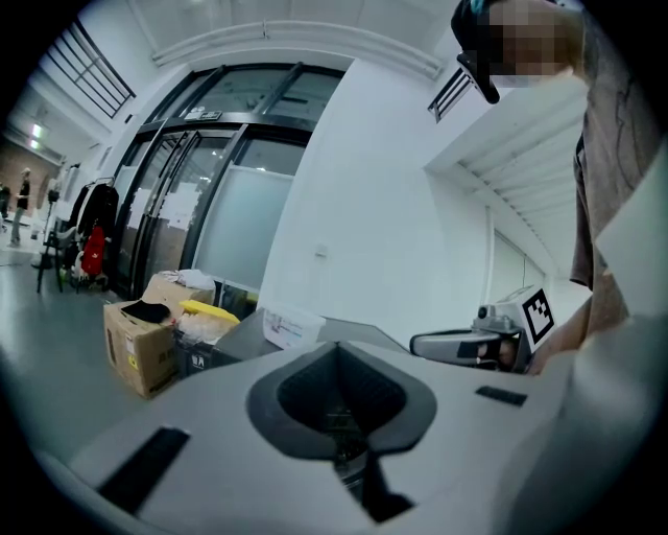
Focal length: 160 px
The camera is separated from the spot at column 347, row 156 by 4.0 ft.
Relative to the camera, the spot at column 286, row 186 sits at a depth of 4.8 ft.
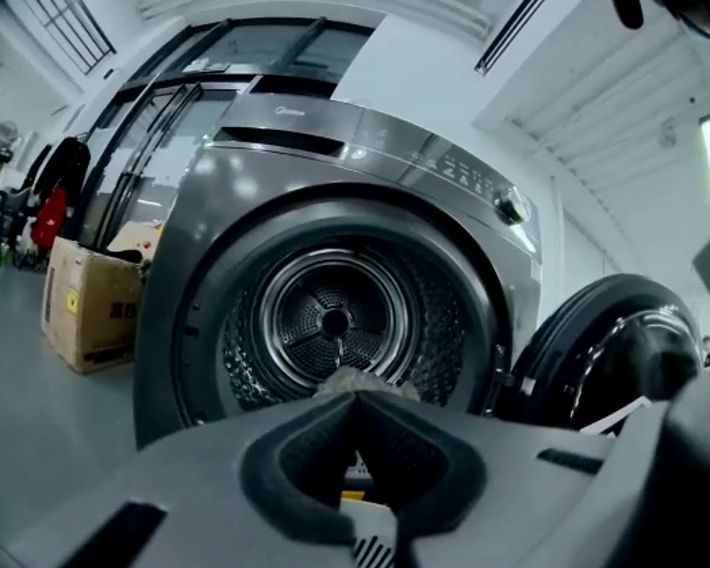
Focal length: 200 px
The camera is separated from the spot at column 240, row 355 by 1.8 ft.
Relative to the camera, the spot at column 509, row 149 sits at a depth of 4.7 ft.
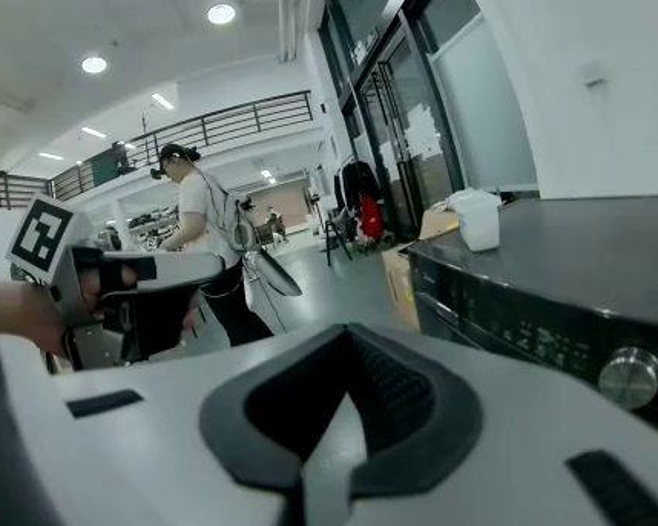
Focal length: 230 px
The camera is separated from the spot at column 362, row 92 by 9.1 ft.
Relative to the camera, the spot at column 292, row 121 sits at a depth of 15.0 ft.
